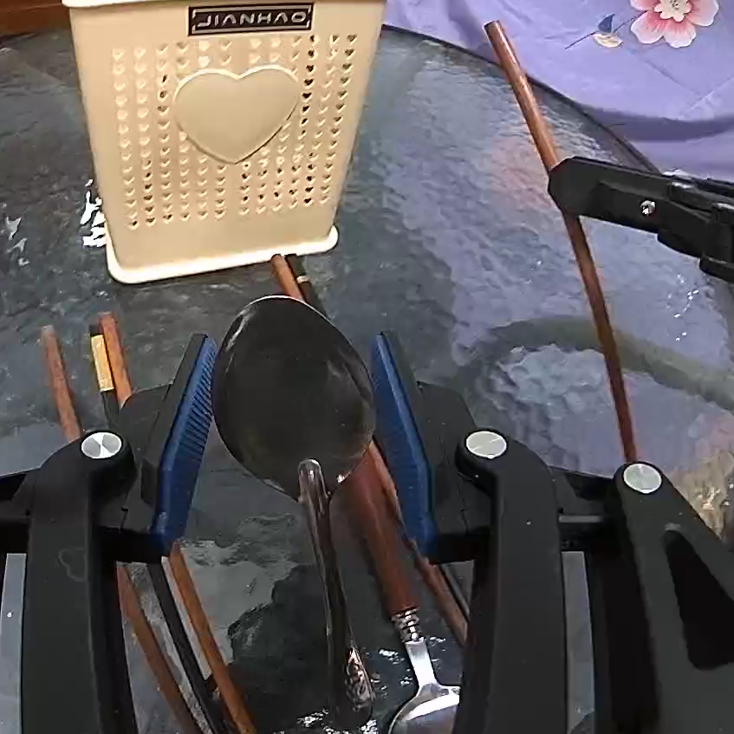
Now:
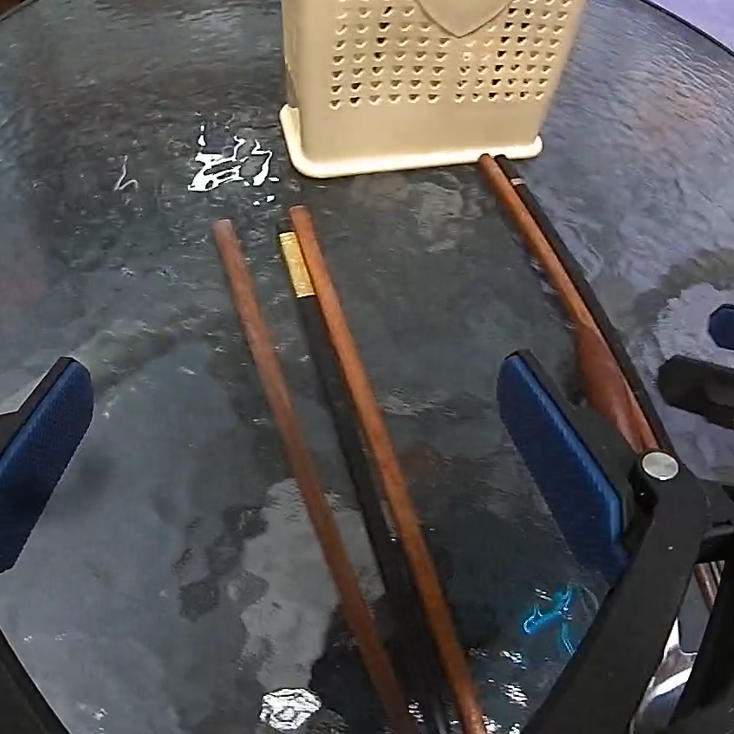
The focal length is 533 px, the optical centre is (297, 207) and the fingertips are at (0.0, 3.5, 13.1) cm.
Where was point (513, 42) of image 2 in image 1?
[289, 160]
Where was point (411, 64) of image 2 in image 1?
[194, 188]
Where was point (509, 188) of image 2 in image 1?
[293, 286]
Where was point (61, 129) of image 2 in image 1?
out of view
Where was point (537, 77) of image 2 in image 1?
[319, 185]
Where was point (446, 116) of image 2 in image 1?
[235, 226]
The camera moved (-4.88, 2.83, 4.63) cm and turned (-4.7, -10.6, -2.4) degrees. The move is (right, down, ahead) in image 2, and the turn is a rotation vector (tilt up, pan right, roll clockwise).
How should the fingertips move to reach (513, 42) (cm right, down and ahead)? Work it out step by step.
In image 1: (289, 160)
Lens distortion: too large to triangulate
Estimated depth ≈ 21.2 cm
Right of the camera ≈ 9.4 cm
Down from the camera ≈ -7.2 cm
From the fingertips = (right, down, depth) - fingertips = (9.4, -7.2, 21.2) - (0.0, 3.5, 13.1) = (9.4, -10.7, 8.1) cm
Between the fingers? no
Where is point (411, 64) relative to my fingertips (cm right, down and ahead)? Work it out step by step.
In image 1: (194, 188)
Lens distortion: small
Without the rotation = (194, 188) rotated by (4.7, 10.6, 2.4) degrees = (295, 142)
Shift in x = 295 - 411 = -116 px
Pixels from centre = 295 - 297 = -2 px
Depth = (focal length · move right - pixels from centre · move ahead) / shift = (533 · (-4.88) - (-2) · 4.63) / (-116) = (-2601.04 - (-9.26)) / (-116) = -2591.78 / (-116) = 22.3 cm
Right of the camera ≈ 4.9 cm
Down from the camera ≈ -6.2 cm
From the fingertips = (right, down, depth) - fingertips = (4.9, -6.2, 22.3) - (0.0, 3.5, 13.1) = (4.9, -9.7, 9.2) cm
Between the fingers? no
